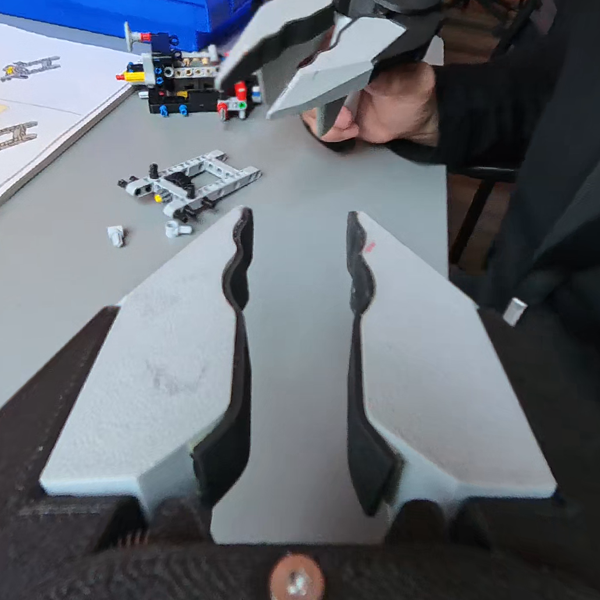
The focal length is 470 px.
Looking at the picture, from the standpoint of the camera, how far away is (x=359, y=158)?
0.374 metres

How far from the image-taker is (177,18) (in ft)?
1.481

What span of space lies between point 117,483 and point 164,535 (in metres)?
0.011

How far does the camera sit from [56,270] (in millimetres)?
258

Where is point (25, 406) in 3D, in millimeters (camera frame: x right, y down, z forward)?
(-43, 16, 76)

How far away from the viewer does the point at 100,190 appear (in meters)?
0.308

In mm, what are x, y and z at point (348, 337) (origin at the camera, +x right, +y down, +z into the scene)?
(26, 18, 250)

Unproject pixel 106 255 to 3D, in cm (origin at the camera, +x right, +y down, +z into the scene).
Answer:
(-11.1, -2.8, 26.9)

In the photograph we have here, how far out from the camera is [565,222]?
24.0cm

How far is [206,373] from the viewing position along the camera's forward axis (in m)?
0.081

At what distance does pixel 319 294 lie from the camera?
26.7 cm

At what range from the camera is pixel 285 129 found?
38.8cm

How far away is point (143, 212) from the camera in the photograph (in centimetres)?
29.8
